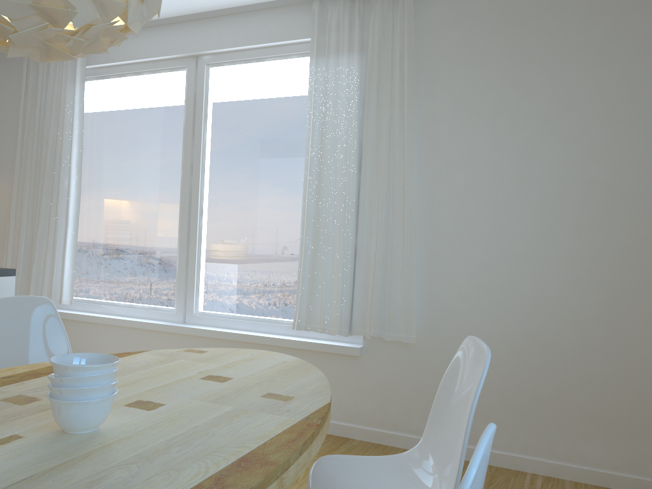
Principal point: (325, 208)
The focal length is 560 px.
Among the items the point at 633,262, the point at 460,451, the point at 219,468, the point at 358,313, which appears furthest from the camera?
the point at 358,313

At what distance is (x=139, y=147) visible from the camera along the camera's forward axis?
14.0ft

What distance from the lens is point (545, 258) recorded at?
117 inches

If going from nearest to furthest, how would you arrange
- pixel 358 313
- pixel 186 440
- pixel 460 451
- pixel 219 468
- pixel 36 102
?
pixel 219 468, pixel 186 440, pixel 460 451, pixel 358 313, pixel 36 102

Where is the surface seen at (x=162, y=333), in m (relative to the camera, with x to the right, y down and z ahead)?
(-1.15, 0.88, 3.97)

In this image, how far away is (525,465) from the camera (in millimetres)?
2941

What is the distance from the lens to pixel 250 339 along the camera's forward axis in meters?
3.62

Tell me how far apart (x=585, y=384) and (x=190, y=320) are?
252 centimetres

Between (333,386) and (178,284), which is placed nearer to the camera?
(333,386)

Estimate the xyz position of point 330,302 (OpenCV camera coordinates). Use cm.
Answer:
(2, 55, 334)

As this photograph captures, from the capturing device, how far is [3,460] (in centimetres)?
110

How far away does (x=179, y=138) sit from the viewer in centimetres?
413

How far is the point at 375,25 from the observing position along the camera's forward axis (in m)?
3.39

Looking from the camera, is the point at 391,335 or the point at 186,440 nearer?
the point at 186,440

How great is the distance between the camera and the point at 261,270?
12.4 feet

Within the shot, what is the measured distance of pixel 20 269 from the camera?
446cm

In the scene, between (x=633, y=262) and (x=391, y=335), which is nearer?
(x=633, y=262)

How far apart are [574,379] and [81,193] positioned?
374 centimetres

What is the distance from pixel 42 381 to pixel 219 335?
2062 mm

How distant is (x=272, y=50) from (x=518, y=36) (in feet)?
5.22

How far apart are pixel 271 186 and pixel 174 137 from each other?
0.91 meters

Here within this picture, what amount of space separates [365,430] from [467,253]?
1202 mm

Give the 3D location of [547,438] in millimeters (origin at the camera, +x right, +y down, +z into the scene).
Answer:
(1145, 1187, 2916)
